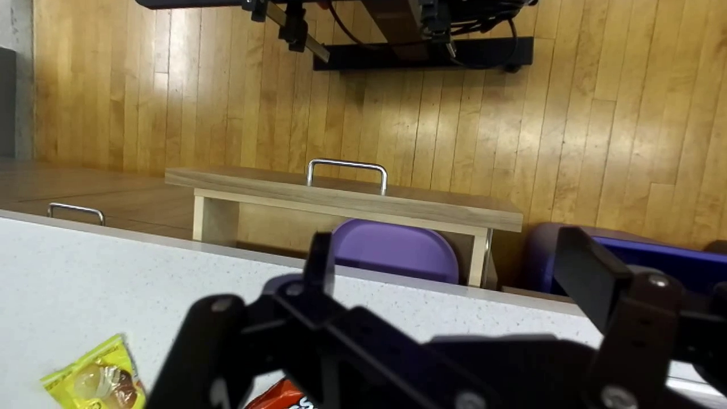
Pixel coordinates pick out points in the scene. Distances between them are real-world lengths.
Determine the distance from the spot at <196, 33> to the spot at <48, 121>. Answer: It's about 0.72 metres.
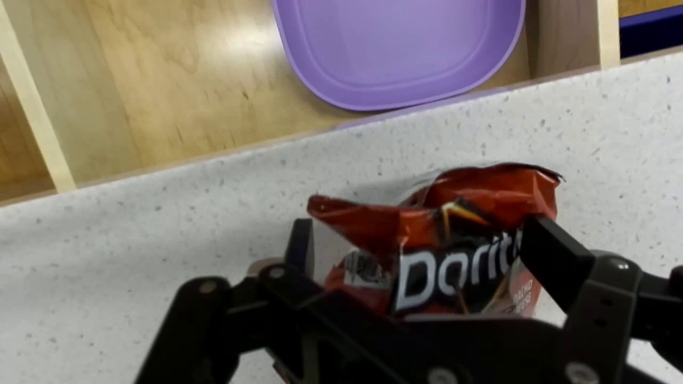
Determine the distance from the spot at <178, 160> to the spot at <466, 141>. Answer: It's about 0.25 metres.
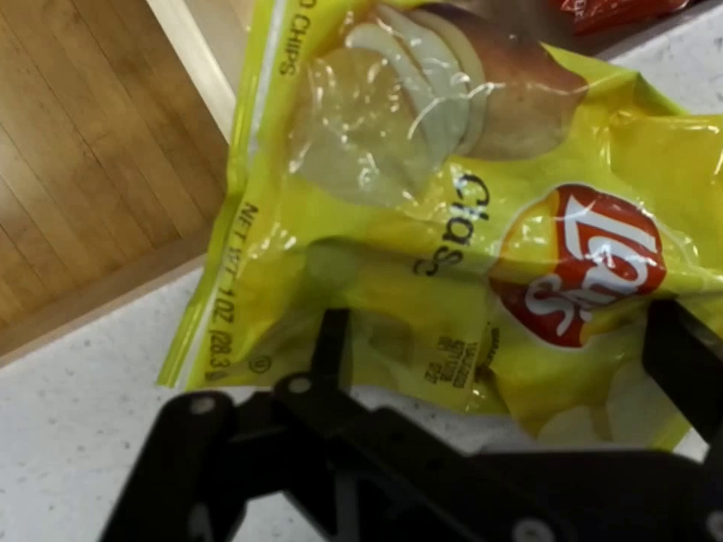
Determine the distance from the spot at <423, 289> to the spot at <555, 133>. Answer: It's about 0.05 metres.
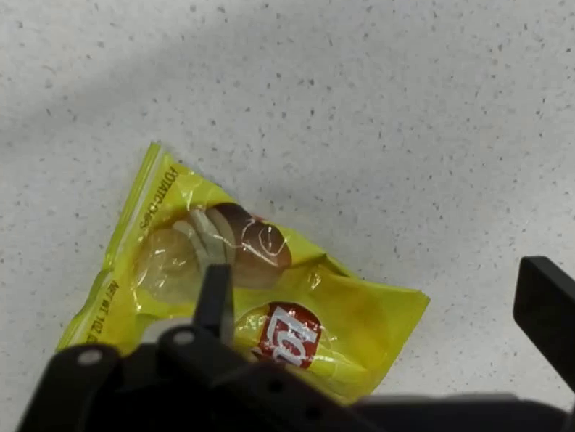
Determine the distance from the spot at <69, 343> to the spot at <262, 398>. Answer: It's about 0.22 metres.
